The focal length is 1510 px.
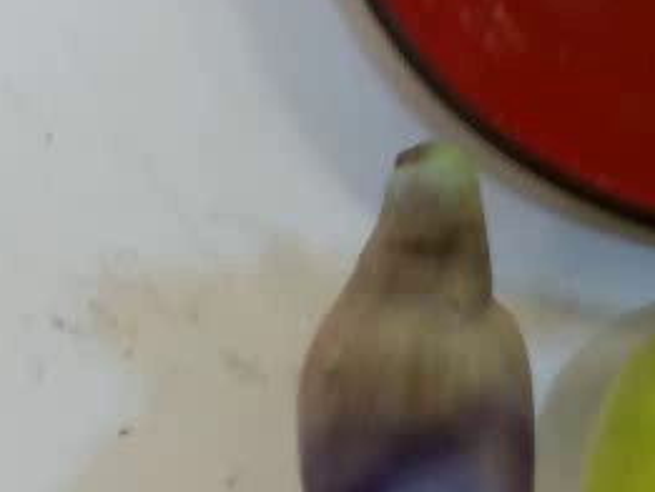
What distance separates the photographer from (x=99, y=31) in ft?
1.40

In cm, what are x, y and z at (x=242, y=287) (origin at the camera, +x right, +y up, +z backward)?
(-2.3, -1.1, -41.0)

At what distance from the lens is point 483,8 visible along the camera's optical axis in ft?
1.31

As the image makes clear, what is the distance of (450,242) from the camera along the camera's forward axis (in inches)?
6.60

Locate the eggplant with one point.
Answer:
[420, 410]

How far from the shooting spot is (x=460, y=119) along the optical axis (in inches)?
14.84

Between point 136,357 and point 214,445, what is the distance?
0.03 metres

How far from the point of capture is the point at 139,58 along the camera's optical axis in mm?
425

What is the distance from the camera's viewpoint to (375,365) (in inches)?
6.42

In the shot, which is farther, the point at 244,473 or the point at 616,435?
the point at 244,473

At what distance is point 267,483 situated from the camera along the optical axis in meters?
0.40

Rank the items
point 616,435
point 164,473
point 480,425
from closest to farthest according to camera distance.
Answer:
point 480,425
point 616,435
point 164,473

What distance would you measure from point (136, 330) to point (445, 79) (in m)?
0.11

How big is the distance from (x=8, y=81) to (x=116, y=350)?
85 millimetres

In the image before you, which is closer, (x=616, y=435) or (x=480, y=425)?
(x=480, y=425)

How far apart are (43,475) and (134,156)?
92mm

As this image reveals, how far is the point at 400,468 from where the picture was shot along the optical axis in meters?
0.16

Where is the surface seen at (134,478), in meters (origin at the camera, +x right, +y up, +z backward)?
(-0.052, -0.063, -0.406)
